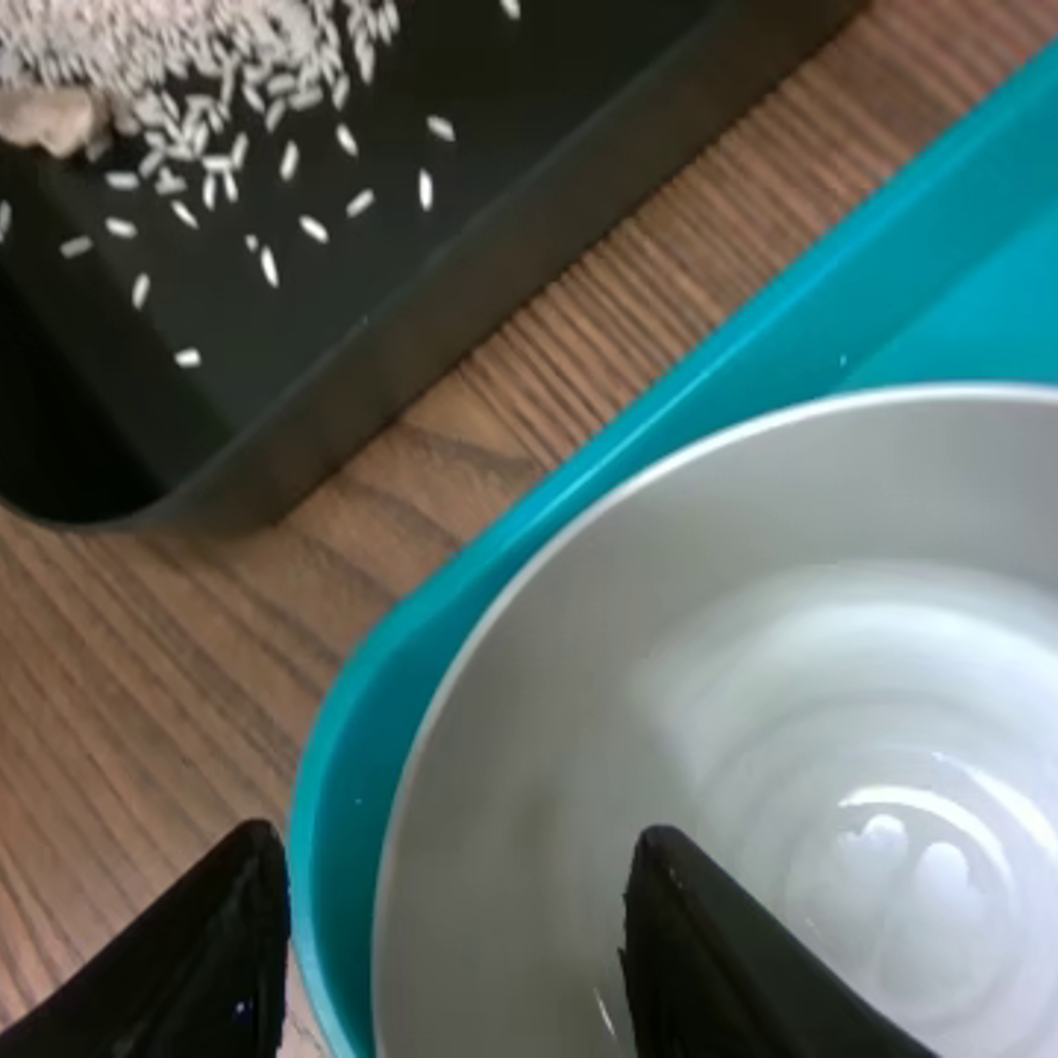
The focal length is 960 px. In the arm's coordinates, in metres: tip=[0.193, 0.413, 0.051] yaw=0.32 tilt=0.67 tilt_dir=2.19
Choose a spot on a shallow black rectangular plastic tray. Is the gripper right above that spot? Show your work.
Shallow black rectangular plastic tray: at (653, 92)
Spot straight below the gripper: (539, 816)
Error right in the picture ≈ 0.023 m
Error up in the picture ≈ 0.105 m
Picture right, in the arm's axes = (cos(yaw), sin(yaw)) = (cos(0.32), sin(0.32)) = (0.949, 0.315)
Picture up, in the arm's axes = (-sin(yaw), cos(yaw)) = (-0.315, 0.949)
Move = error right × picture right + error up × picture up = 0.023 × (0.949, 0.315) + 0.105 × (-0.315, 0.949) = (-0.011, 0.107) m
Goal = tip + move = (0.193, 0.413) + (-0.011, 0.107) = (0.182, 0.520) m
Distance to move = √((-0.011)² + 0.107²) = 0.108 m
Lined up (within 0.02 m)? 0.108 ≥ 0.02, so no
